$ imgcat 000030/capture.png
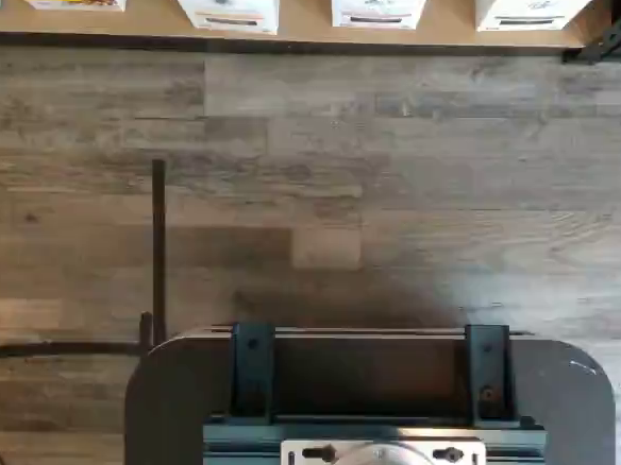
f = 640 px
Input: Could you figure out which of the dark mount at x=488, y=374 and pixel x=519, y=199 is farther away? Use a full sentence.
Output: Of the pair the dark mount at x=488, y=374 and pixel x=519, y=199, the one farther out is pixel x=519, y=199.
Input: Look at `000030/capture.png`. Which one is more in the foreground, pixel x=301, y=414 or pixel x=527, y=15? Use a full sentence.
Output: For pixel x=301, y=414 versus pixel x=527, y=15, closer to the camera is pixel x=301, y=414.
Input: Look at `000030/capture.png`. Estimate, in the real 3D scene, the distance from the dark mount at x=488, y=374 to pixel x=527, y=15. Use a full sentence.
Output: The direct distance between the dark mount at x=488, y=374 and pixel x=527, y=15 works out to 48.7 cm.
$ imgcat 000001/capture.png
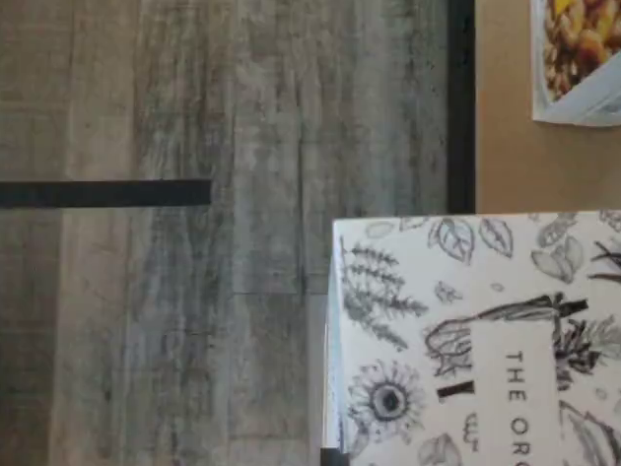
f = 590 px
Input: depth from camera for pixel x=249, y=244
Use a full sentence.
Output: From the viewpoint of this photo, pixel x=249, y=244 is 41.8 cm away.
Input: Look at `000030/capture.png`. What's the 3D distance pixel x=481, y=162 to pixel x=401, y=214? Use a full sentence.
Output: A straight line from pixel x=481, y=162 to pixel x=401, y=214 would be 14.6 cm long.
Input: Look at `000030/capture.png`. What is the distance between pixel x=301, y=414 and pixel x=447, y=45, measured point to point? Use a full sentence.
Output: The real-world distance between pixel x=301, y=414 and pixel x=447, y=45 is approximately 57.7 cm.
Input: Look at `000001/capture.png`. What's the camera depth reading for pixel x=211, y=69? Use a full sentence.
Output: In camera coordinates, pixel x=211, y=69 has a depth of 43.5 cm.
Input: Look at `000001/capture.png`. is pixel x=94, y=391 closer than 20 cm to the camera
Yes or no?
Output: No.
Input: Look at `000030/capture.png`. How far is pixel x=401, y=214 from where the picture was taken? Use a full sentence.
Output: In camera coordinates, pixel x=401, y=214 has a depth of 98.8 cm.
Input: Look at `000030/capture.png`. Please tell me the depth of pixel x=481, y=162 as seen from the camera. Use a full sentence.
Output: The depth of pixel x=481, y=162 is 98.6 cm.
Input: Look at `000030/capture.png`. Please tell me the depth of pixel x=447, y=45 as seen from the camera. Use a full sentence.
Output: Pixel x=447, y=45 has a depth from the camera of 93.9 cm.
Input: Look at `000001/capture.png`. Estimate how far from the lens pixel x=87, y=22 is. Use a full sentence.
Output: The z-distance from the camera to pixel x=87, y=22 is 44.0 cm.
